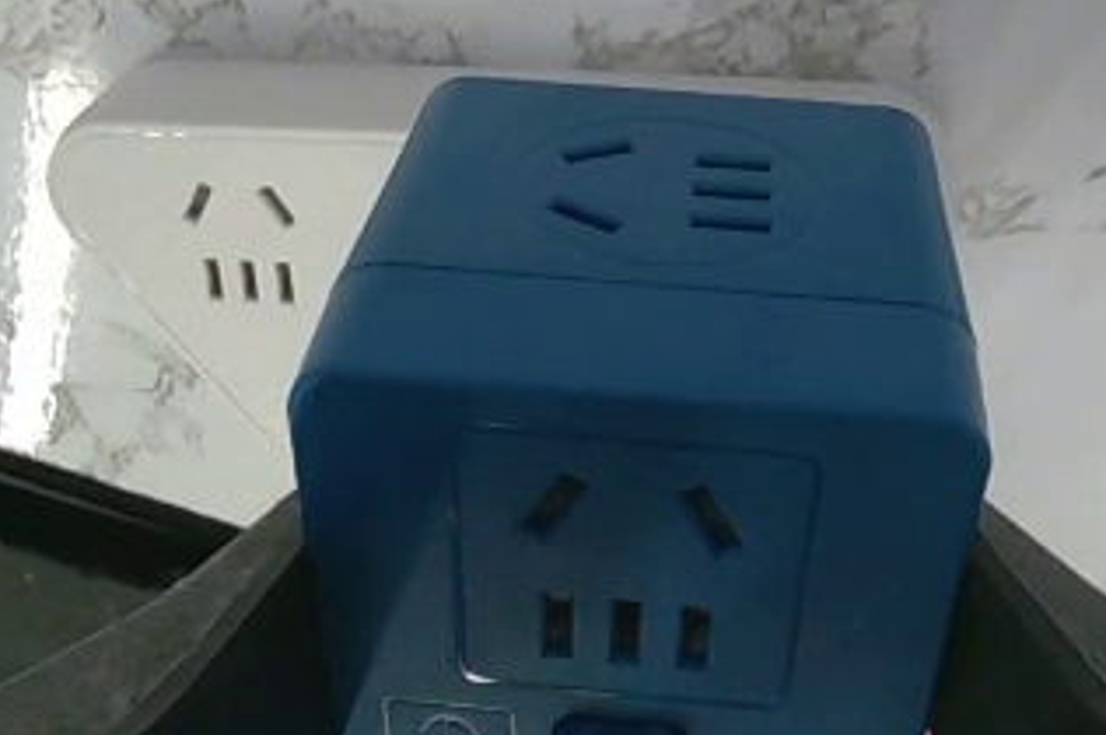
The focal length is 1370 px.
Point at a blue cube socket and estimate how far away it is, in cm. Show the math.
Pixel: (638, 411)
Endpoints: (295, 436), (983, 492)
Size in pixels = √((983 - 295)² + (492 - 436)²) = 690 px
Physical size ≈ 5.8 cm
Depth = focal length · physical size / size in pixels = 1370 · 5.8 / 690 = 11.5 cm
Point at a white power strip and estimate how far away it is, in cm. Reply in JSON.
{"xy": [218, 180], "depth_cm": 22.4}
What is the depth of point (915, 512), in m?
0.115
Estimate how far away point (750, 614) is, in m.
0.122
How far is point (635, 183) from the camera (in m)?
0.138
